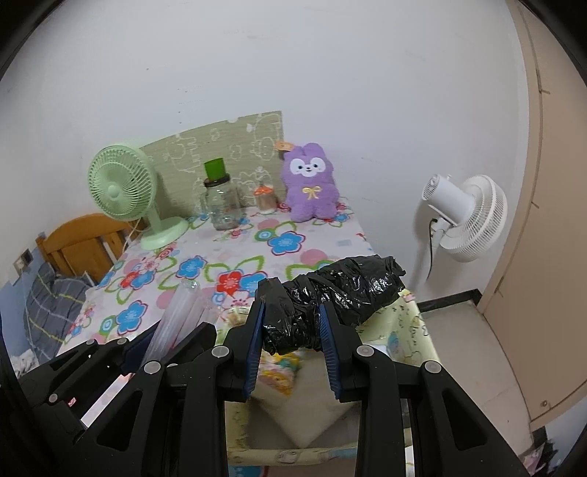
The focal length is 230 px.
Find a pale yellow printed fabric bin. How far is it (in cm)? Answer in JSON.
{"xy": [415, 323], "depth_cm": 18.7}
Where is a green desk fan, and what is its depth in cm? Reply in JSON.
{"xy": [127, 191], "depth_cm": 42.5}
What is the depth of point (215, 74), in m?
0.462
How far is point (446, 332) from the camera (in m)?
0.963
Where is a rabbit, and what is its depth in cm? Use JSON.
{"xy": [310, 184], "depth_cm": 54.2}
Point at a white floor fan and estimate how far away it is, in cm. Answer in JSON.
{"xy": [466, 217], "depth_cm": 50.6}
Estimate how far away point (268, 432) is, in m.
0.178
